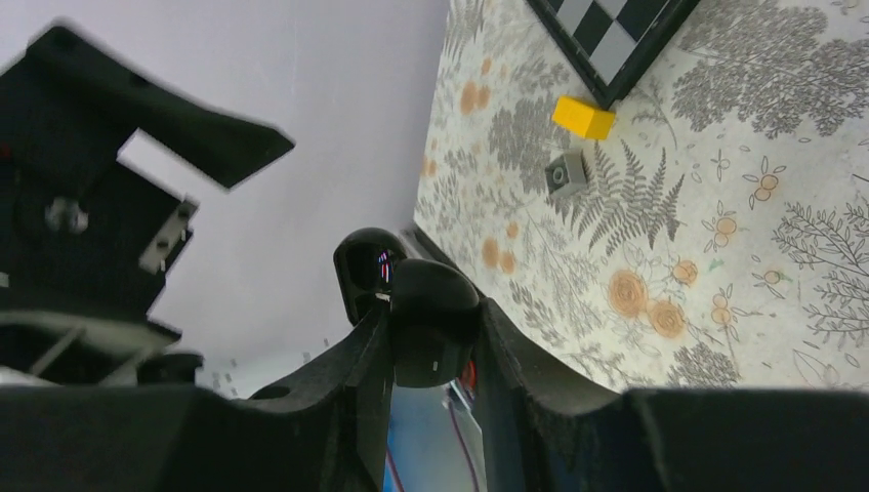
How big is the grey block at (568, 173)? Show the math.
Real size ≈ 3.5 cm
Edge pixels: (546, 179), (583, 170)
Apparent size = √((583 − 546)² + (179 − 170)²) = 38 px
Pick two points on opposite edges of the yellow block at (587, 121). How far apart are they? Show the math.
Real size ≈ 5.2 cm
Edge pixels: (555, 109), (609, 129)
Apparent size = √((609 − 555)² + (129 − 109)²) = 58 px
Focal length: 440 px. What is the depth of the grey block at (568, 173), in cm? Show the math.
Distance from the camera = focal length × real size ÷ apparent size = 440 × 3.5 ÷ 38 = 40.5 cm
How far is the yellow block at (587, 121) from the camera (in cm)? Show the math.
Distance from the camera = focal length × real size ÷ apparent size = 440 × 5.2 ÷ 58 = 39.4 cm
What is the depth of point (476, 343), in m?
0.128
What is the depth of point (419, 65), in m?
0.737
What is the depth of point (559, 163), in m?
0.411
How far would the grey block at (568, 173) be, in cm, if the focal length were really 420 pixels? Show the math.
Distance from the camera = focal length × real size ÷ apparent size = 420 × 3.5 ÷ 38 = 38.7 cm
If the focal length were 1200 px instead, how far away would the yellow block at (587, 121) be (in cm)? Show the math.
Distance from the camera = focal length × real size ÷ apparent size = 1200 × 5.2 ÷ 58 = 107.6 cm
